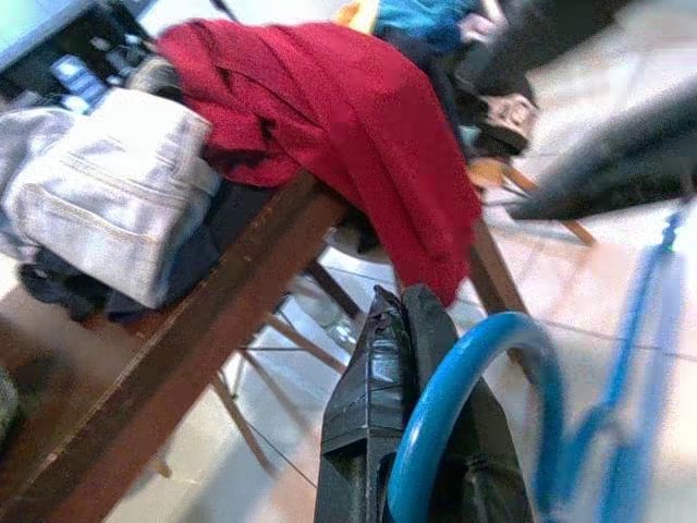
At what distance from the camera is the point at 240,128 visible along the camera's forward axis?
36.7 centimetres

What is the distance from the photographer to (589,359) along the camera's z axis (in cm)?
78.3

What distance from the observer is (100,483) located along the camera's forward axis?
32.0 cm

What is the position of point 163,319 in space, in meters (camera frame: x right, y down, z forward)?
(-0.145, 0.046, 0.341)

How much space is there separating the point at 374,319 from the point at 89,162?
0.329 meters

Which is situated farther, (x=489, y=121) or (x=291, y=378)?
(x=291, y=378)

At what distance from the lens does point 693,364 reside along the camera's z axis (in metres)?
0.701

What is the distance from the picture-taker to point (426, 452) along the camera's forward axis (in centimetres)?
5.6

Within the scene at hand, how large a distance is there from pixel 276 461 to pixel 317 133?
0.812 m

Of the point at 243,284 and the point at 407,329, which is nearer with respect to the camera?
the point at 407,329

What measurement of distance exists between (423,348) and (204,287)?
301 mm

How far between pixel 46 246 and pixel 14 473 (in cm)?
18.0

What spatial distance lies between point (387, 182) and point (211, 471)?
905 mm

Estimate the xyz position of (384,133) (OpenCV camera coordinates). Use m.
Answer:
(0.032, -0.118, 0.408)

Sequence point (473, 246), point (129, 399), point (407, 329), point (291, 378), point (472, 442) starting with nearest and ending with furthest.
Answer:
1. point (472, 442)
2. point (407, 329)
3. point (129, 399)
4. point (473, 246)
5. point (291, 378)

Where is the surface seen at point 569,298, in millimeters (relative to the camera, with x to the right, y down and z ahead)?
(430, 74, 860)

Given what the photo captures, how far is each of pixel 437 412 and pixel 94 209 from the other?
1.148ft

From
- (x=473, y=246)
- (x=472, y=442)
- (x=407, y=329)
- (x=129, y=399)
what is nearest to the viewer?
(x=472, y=442)

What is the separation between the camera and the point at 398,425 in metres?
0.063

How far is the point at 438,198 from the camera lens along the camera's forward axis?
18.13 inches

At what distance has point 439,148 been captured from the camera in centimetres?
44.8

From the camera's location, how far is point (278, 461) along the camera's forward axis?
0.963 meters

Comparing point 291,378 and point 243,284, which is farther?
point 291,378
